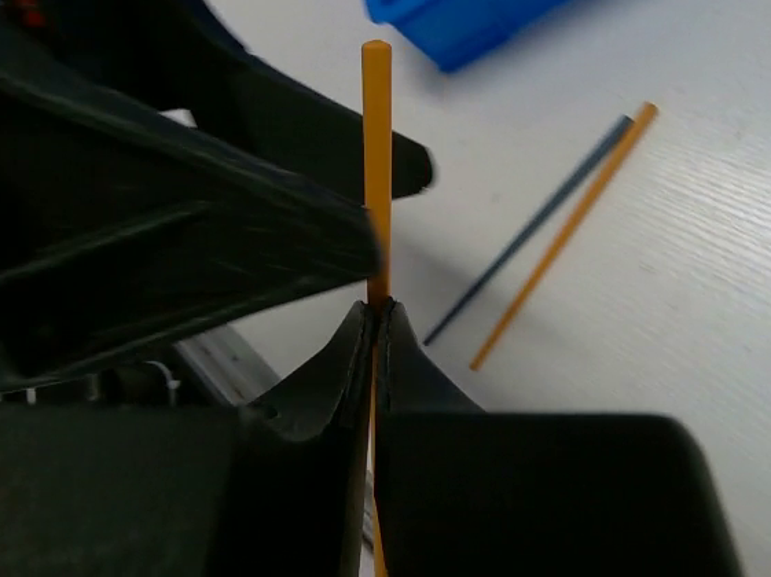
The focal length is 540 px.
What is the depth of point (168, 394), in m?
0.460
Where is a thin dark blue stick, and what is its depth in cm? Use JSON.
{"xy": [617, 131], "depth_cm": 31.3}
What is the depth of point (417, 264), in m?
0.376
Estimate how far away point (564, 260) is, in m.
0.320
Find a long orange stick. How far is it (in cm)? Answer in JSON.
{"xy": [647, 113], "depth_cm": 30.5}
